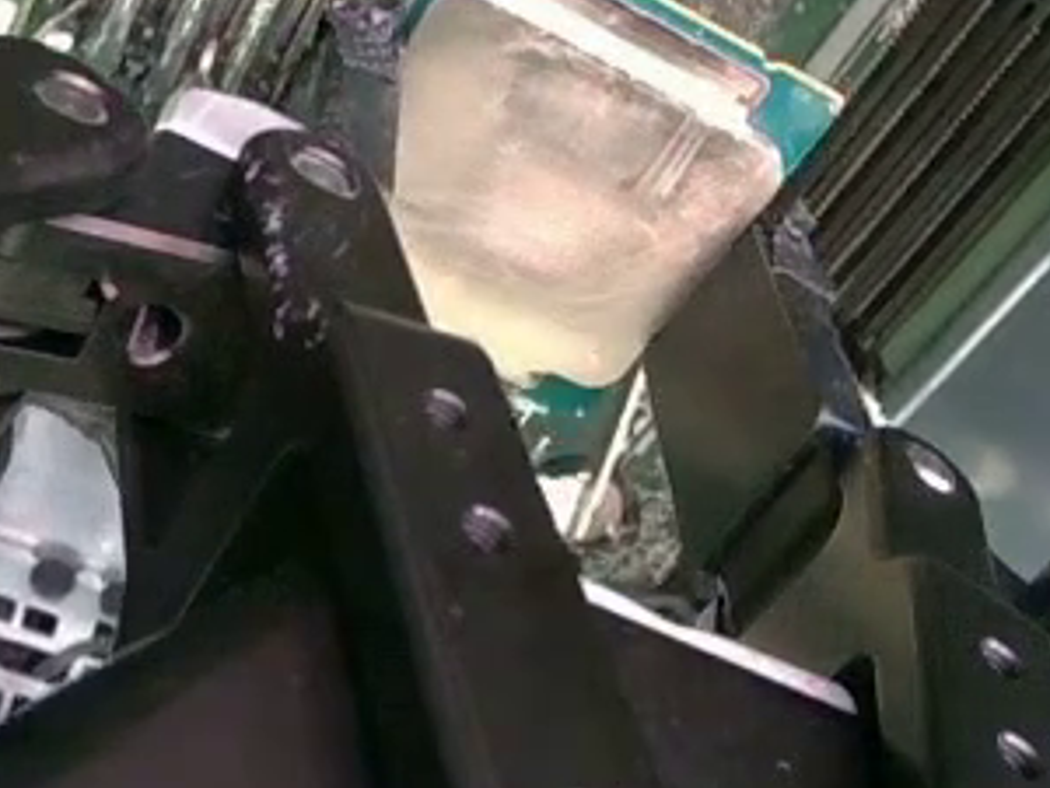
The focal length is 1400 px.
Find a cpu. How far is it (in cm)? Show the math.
Pixel: (572, 190)
Endpoints: (396, 79), (714, 257)
Size in the image = √((714 - 396)² + (257 - 79)²) = 364 px
Physical size ≈ 4.0 cm
Distance from the camera = focal length · physical size / size in the image = 1400 · 4.0 / 364 = 15.4 cm
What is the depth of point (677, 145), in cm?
14.4
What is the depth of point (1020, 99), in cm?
23.6
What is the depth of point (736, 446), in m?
0.135
